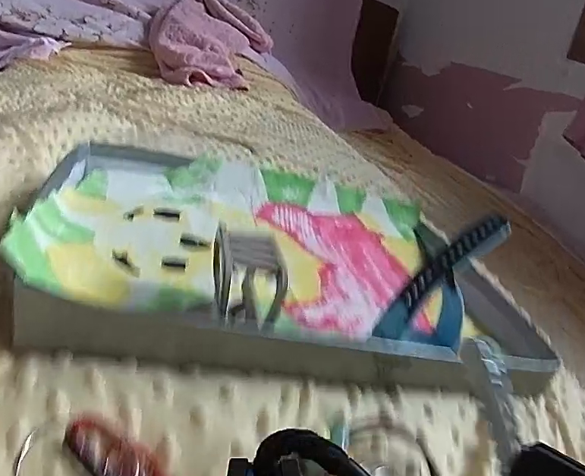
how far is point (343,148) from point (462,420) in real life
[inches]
roughly 27.4 in
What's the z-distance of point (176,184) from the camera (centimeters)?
Estimated at 39.4 cm.
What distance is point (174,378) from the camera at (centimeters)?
I'd estimate 18.9 cm.
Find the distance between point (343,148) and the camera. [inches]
The depth is 34.6 in.
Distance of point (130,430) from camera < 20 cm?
yes
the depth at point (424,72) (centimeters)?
Somewhere near 170.2 cm.
